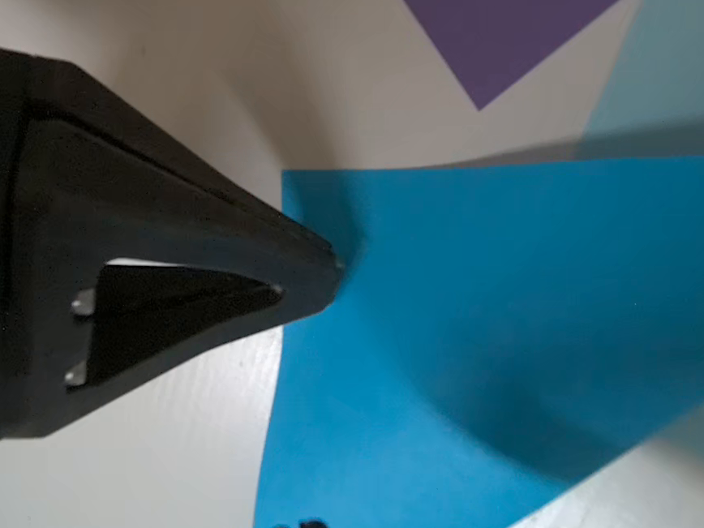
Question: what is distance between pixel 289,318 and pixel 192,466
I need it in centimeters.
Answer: 7.2 cm.

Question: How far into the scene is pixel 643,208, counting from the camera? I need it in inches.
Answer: 4.8 in.

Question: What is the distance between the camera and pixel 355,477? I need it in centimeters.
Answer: 15.6 cm.

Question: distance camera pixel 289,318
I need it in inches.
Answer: 5.6 in.

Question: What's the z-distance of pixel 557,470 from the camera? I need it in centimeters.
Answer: 13.6 cm.

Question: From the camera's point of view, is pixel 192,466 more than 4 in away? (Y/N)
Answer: Y.

